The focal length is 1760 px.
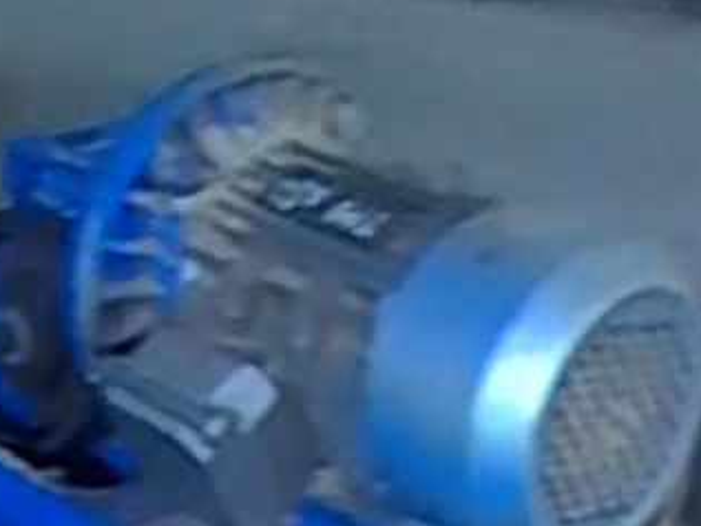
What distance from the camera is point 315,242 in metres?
0.781

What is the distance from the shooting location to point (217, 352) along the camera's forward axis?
80.1cm

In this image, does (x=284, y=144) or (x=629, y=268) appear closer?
(x=629, y=268)

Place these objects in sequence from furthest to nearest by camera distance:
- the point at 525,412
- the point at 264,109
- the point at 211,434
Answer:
the point at 264,109 > the point at 211,434 > the point at 525,412

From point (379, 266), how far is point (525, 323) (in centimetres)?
9.0

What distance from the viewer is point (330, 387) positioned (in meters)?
0.779

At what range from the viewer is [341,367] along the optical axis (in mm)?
775

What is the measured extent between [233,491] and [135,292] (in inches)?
4.29

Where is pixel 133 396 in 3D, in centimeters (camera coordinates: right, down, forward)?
(-9.9, 6.1, 79.9)

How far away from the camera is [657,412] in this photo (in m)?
0.734

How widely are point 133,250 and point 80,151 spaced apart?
5.61 inches

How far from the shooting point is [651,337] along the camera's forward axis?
708 millimetres

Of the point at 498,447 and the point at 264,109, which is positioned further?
the point at 264,109

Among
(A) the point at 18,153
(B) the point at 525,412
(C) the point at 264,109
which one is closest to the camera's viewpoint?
(B) the point at 525,412

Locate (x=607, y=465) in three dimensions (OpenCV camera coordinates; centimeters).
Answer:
(10.5, 8.3, 72.6)

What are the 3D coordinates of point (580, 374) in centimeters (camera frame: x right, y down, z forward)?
(9.1, 4.4, 69.7)

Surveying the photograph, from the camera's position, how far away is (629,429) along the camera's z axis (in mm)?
729

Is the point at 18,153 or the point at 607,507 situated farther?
the point at 18,153

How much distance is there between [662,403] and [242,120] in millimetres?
272

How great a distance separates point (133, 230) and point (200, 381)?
10.0cm

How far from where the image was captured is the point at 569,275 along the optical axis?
0.696m

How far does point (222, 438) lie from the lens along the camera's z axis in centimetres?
77.4

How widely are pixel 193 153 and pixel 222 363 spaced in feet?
0.353
